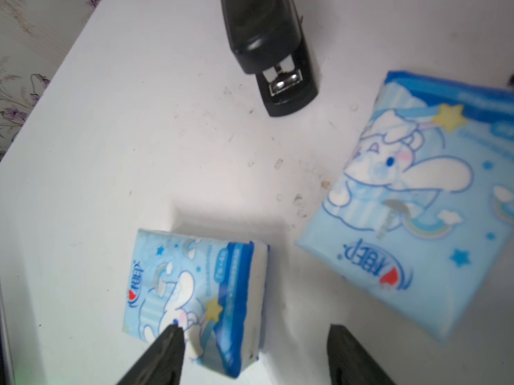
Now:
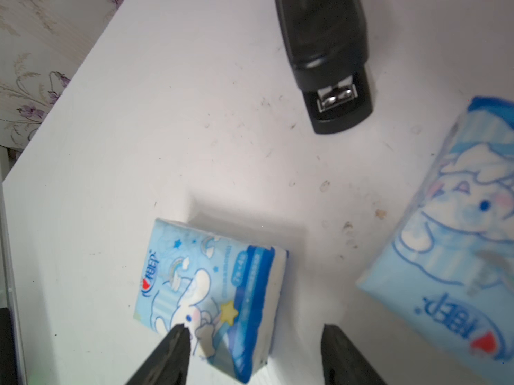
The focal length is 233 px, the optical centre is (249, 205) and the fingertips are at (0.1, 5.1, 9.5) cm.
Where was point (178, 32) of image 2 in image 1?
[149, 30]
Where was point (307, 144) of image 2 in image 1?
[263, 127]
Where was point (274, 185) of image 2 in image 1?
[235, 167]
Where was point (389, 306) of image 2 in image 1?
[319, 257]
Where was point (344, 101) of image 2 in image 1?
[291, 85]
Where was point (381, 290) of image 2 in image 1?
[312, 243]
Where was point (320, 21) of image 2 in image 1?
[257, 9]
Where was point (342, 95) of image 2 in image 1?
[289, 79]
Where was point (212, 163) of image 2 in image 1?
[181, 151]
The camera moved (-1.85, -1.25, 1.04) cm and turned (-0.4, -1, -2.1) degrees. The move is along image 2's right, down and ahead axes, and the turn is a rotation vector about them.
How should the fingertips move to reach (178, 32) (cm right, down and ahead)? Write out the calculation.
In image 1: (149, 30)
Lens distortion: small, but non-square pixels can throw off triangulation
Estimated depth ≈ 18.2 cm
Right of the camera ≈ -5.5 cm
Down from the camera ≈ -12.6 cm
From the fingertips = (right, down, depth) - fingertips = (-5.5, -12.6, 18.2) - (0.1, 5.1, 9.5) = (-5.6, -17.7, 8.7) cm
Is that point where the fingertips would close? no
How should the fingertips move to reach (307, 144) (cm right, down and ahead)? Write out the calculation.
In image 1: (263, 127)
Lens distortion: small
Without the rotation = (263, 127) rotated by (0.4, 1, 2.1) degrees = (270, 126)
Parallax in x = 270 - 307 = -37 px
Pixels from centre = 270 - 249 = 21 px
Depth = (focal length · move right - pixels from centre · move ahead) / parallax = (233 · (-1.85) - 21 · 1.04) / (-37) = (-431.05 - 21.84) / (-37) = -452.89 / (-37) = 12.2 cm
Right of the camera ≈ 3.0 cm
Down from the camera ≈ -3.0 cm
From the fingertips = (right, down, depth) - fingertips = (3.0, -3.0, 12.2) - (0.1, 5.1, 9.5) = (2.9, -8.1, 2.7) cm
Is that point where the fingertips would close? no
